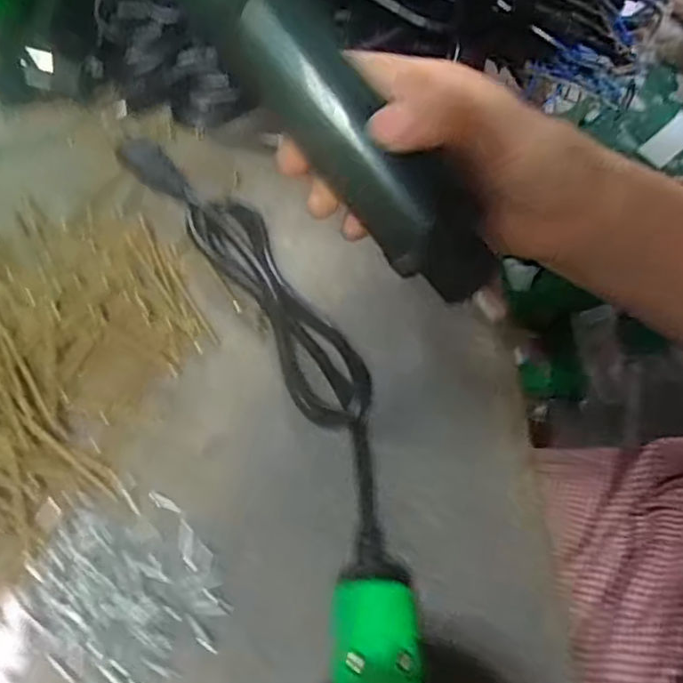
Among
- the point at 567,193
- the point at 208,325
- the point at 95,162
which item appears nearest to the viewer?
the point at 567,193

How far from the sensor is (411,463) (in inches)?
12.05

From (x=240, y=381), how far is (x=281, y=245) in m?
0.088

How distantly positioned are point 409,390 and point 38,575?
0.614 ft

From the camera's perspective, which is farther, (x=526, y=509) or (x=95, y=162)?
(x=95, y=162)

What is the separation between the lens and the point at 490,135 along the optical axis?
243mm

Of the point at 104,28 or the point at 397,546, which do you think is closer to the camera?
the point at 397,546

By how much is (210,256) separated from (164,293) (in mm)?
33

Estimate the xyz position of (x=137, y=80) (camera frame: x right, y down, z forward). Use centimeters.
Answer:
(-13.5, -17.3, 41.5)

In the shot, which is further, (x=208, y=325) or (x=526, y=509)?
(x=208, y=325)

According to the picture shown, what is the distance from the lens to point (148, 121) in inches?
16.15

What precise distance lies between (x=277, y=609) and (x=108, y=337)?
157mm

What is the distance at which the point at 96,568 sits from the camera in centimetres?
27.7

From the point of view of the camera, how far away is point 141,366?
32.4cm

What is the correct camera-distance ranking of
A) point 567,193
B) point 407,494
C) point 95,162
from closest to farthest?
point 567,193 → point 407,494 → point 95,162

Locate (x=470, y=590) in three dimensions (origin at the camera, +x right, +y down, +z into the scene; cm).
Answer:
(5.4, 10.5, 27.9)

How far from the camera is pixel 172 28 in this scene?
39.6 cm

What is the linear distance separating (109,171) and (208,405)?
17.3cm

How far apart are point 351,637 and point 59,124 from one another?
0.364 metres

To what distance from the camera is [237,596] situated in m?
0.275

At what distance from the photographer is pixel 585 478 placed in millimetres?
486

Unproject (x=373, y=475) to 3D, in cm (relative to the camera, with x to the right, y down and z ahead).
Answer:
(1.4, 6.1, 30.0)

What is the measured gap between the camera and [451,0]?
413 millimetres
